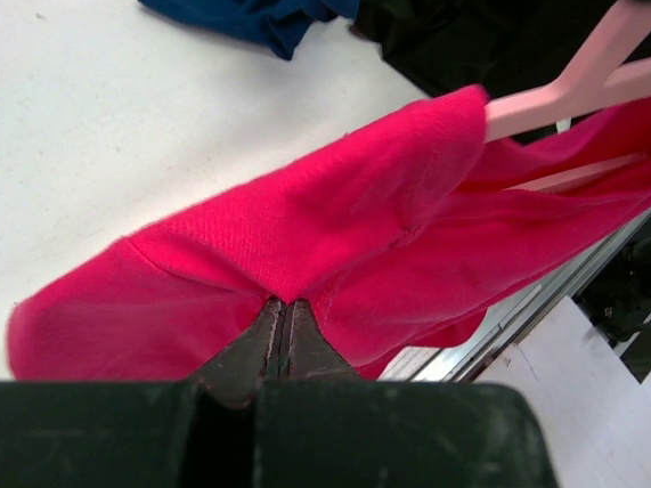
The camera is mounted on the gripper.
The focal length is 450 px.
Operator: I want to know how far the spot at pixel column 254, row 195 is from the camera.
Robot: ~140 millimetres.
Operator: I want to know how far the spot at pixel column 422, row 213 is from the camera.
Robot: ~167 millimetres.
Operator: I want to know how far the spot at pixel column 430, row 293 is from the camera.
Robot: ~211 millimetres.
Operator: I want to know how far the spot at pixel column 381, row 53 is from the camera.
Robot: ~560 millimetres.
Operator: I want to know how far the spot at pixel column 472, row 208 is from the camera.
Robot: ~198 millimetres.
Operator: I want to know how far the spot at pixel column 165, row 40 is from the camera.
Robot: ~495 millimetres.
Operator: If I'm looking through this camera, how far away is the spot at pixel column 328, row 227?
Robot: ~151 millimetres.
Operator: Can you measure the spot at pixel column 430, row 293 to the spot at pixel column 165, row 40?
Robot: ~441 millimetres.
